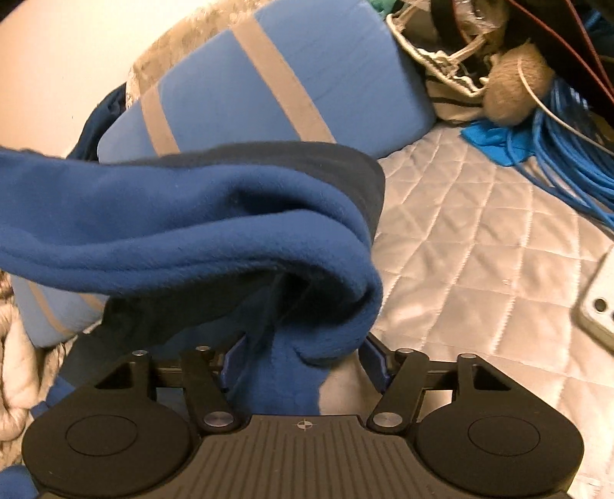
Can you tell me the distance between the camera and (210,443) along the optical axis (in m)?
0.05

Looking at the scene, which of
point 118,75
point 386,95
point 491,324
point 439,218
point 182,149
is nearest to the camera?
point 491,324

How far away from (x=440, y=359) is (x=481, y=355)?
0.03m

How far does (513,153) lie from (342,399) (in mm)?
299

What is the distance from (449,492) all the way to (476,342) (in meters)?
0.13

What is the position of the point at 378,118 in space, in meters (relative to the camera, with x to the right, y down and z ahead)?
(0.109, -0.218, 0.367)

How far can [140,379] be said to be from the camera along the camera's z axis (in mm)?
67

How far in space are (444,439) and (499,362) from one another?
0.11 meters

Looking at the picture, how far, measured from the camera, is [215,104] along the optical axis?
0.38 metres

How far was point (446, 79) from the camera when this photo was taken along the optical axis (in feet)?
0.93

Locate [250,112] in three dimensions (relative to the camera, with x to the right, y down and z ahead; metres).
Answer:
(-0.082, -0.234, 0.380)

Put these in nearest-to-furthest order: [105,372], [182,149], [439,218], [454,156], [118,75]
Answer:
[105,372] → [439,218] → [454,156] → [182,149] → [118,75]

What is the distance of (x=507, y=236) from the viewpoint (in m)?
0.18

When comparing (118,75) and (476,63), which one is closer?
(476,63)

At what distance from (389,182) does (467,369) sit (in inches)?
11.28

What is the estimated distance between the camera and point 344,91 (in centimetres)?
35.4

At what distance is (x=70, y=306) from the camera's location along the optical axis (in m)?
0.55

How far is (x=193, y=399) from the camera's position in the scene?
6.3cm

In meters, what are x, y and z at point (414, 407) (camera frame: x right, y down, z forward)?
(0.027, 0.034, 0.060)

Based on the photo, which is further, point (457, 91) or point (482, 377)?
point (457, 91)

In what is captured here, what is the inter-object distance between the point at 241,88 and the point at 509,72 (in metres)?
0.37

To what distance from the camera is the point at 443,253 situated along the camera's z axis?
0.670 feet

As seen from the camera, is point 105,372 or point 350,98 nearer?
point 105,372
